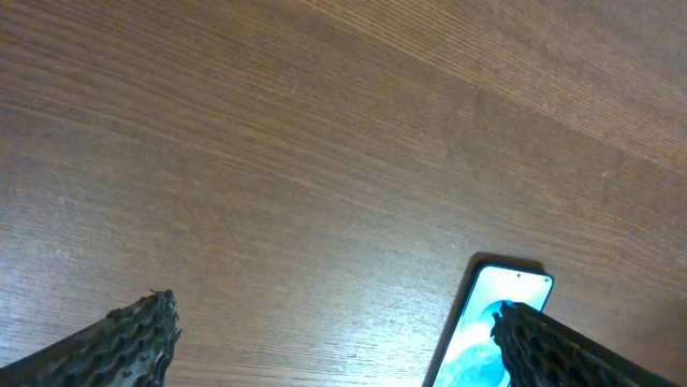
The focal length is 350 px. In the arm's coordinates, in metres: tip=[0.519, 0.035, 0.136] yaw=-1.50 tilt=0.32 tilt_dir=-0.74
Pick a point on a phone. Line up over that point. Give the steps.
Phone: pixel (470, 366)
Where the gripper would land: (292, 194)
Offset right in the picture ≈ 0.148 m
Offset up in the picture ≈ -0.159 m
Picture right, in the arm's axes = (cos(yaw), sin(yaw)) = (cos(-1.50), sin(-1.50)) = (0.071, -0.997)
Picture up, in the arm's axes = (-sin(yaw), cos(yaw)) = (0.997, 0.071)
Move = offset right × picture right + offset up × picture up = 0.148 × (0.071, -0.997) + (-0.159) × (0.997, 0.071) = (-0.148, -0.159) m
Target = tip + move = (0.519, 0.035) + (-0.148, -0.159) = (0.371, -0.124) m
Distance to move = √((-0.148)² + (-0.159)²) = 0.217 m
Lined up to begin with (within 0.02 m)? 0.217 ≥ 0.02, so no
